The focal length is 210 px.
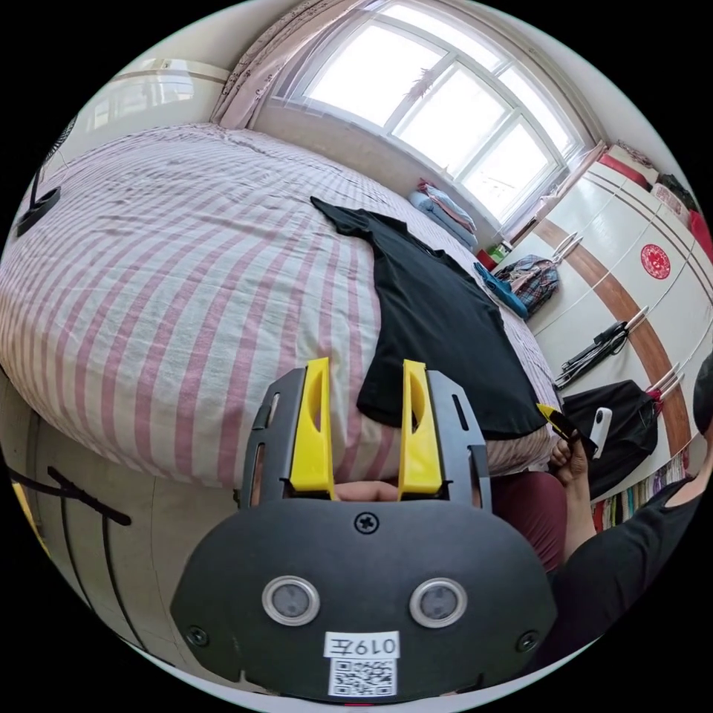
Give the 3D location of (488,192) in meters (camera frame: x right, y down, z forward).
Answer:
(2.128, -2.796, 2.371)

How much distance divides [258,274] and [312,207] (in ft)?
1.555

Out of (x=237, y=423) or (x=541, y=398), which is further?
(x=541, y=398)

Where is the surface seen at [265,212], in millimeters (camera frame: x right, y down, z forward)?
(-240, -382, 423)

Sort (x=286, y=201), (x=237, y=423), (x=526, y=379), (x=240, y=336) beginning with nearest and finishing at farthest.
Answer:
(x=237, y=423) → (x=240, y=336) → (x=286, y=201) → (x=526, y=379)

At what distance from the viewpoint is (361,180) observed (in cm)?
145.3

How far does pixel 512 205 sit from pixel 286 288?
174.52 inches

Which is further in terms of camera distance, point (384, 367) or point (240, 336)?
point (384, 367)

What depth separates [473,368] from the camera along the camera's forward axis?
0.465m

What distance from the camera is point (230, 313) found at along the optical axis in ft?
0.772

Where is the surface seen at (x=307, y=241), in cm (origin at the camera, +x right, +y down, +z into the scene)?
(-12.2, -28.0, 43.3)

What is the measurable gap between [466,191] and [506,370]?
326.6 centimetres

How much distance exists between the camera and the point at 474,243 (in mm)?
2087

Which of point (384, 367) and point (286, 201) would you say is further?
point (286, 201)

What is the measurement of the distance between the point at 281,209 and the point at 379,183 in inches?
98.97

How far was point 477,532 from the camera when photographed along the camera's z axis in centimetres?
4.2

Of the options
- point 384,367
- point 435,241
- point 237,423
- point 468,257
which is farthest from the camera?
point 468,257

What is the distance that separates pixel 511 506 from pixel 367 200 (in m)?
1.524

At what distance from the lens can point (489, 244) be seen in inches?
107.72

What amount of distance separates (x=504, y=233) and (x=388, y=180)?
2178mm

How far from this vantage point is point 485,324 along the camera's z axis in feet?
2.417

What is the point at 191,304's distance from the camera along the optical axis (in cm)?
20.7

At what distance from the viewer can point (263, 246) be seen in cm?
34.6
